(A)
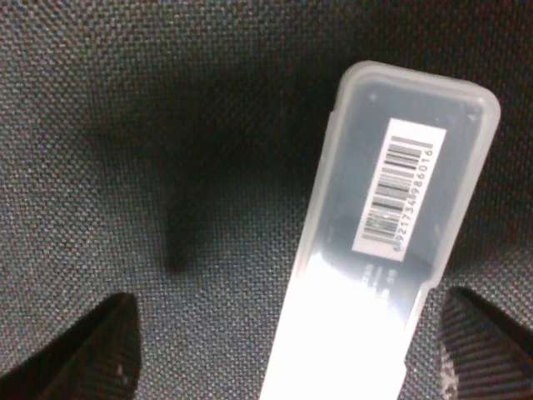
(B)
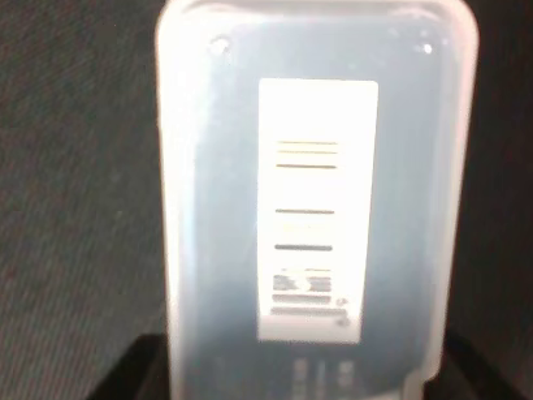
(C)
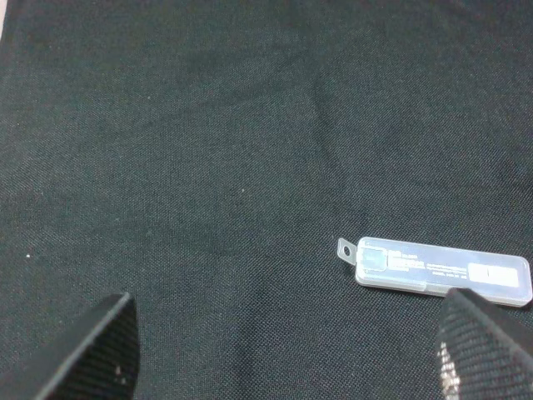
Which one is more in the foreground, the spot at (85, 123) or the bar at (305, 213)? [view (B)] bar at (305, 213)
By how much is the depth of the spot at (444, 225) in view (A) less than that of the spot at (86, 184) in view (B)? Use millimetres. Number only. 88
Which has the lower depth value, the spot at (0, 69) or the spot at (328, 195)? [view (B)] spot at (328, 195)
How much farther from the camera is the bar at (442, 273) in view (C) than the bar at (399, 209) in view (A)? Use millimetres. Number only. 245
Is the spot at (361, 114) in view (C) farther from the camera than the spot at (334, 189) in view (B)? Yes.
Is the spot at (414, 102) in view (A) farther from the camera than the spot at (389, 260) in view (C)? No.
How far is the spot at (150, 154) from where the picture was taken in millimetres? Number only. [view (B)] 210
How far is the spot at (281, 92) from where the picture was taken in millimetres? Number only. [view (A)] 129
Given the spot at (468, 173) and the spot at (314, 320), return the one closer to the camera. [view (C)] spot at (314, 320)
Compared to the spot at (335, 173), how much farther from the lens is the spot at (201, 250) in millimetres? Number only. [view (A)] 24
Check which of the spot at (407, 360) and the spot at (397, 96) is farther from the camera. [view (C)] spot at (397, 96)
